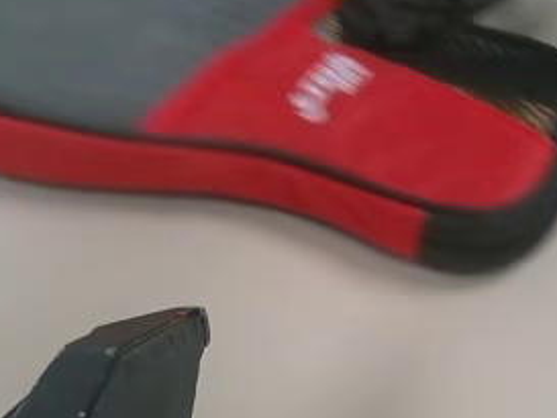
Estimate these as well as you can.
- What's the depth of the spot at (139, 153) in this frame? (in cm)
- approximately 25.1 cm
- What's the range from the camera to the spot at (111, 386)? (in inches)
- approximately 2.9 in
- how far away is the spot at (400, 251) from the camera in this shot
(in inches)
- approximately 9.4 in
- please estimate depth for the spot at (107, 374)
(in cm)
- approximately 7.5 cm
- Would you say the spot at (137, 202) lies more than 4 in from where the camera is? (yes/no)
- yes
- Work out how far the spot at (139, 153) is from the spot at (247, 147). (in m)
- approximately 0.032 m
